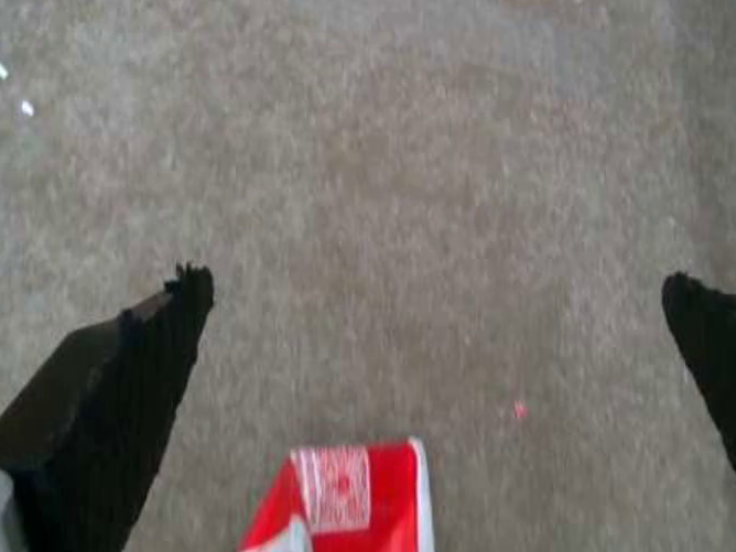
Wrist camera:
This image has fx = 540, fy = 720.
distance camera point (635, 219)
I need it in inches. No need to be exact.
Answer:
12
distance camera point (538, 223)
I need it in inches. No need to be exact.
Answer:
12
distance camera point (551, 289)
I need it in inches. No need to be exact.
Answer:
11
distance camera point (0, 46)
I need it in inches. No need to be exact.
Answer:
13
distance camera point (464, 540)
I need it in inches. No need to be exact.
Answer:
9
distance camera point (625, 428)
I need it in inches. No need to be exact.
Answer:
10
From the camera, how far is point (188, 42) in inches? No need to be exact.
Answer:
13
